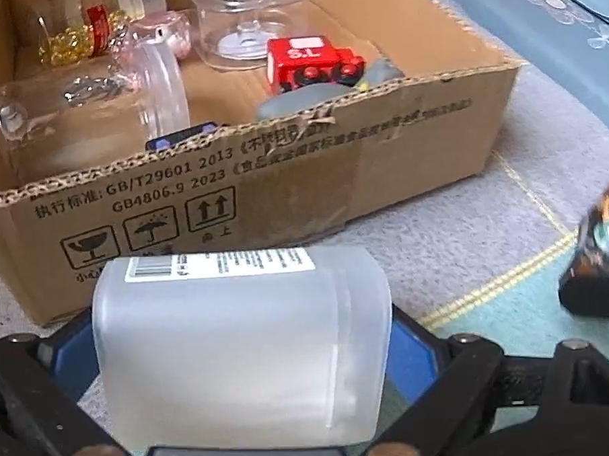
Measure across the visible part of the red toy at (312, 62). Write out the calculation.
Real size ≈ 5.4 cm
Opposite edges: (268, 66), (363, 58)
Size in pixels = √((363 − 268)² + (66 − 58)²) = 95 px
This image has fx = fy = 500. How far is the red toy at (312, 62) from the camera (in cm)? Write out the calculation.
Depth = focal length × real size ÷ size in pixels = 500 × 5.4 ÷ 95 = 28.4 cm
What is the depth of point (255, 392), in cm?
11.5
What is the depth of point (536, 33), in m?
0.655
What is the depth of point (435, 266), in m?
0.230
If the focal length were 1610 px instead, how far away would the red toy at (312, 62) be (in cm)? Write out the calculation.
Depth = focal length × real size ÷ size in pixels = 1610 × 5.4 ÷ 95 = 91.5 cm
